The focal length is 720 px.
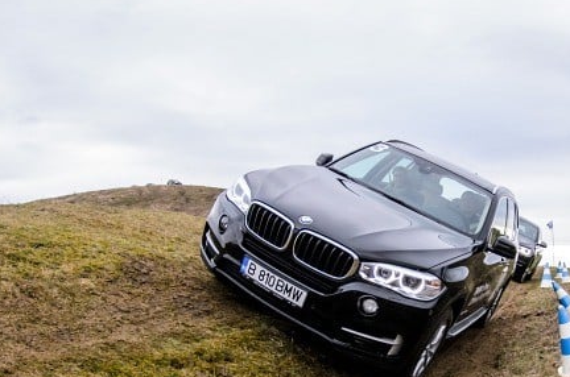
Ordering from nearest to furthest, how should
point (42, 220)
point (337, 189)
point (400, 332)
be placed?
point (400, 332) < point (337, 189) < point (42, 220)

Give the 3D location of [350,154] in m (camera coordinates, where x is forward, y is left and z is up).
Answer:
(7.30, -0.67, 0.33)

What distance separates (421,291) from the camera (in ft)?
16.9

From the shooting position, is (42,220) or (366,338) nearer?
(366,338)

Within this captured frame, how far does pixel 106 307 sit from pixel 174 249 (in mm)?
2156

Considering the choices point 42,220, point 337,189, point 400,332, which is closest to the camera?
point 400,332

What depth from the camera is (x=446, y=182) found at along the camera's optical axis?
6933mm

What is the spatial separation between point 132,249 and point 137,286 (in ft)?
3.24

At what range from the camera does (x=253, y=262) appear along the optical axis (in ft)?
18.5

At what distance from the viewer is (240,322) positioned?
19.6 ft

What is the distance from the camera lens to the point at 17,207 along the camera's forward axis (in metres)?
10.6

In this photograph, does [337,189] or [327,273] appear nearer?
[327,273]

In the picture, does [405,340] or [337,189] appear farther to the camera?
[337,189]

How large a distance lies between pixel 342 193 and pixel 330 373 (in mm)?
1526

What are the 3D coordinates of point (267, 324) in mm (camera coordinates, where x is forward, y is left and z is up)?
(6043, 146, -1156)

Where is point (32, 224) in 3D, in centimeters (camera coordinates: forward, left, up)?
(746, 242, -39)

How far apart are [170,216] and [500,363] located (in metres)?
7.44

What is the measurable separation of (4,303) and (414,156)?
4013 mm

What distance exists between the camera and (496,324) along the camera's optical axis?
8.95 metres

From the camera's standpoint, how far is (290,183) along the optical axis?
6.13m

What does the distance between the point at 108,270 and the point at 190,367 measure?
1650 mm

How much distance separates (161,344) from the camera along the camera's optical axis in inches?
205

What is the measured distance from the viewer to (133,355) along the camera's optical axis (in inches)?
195
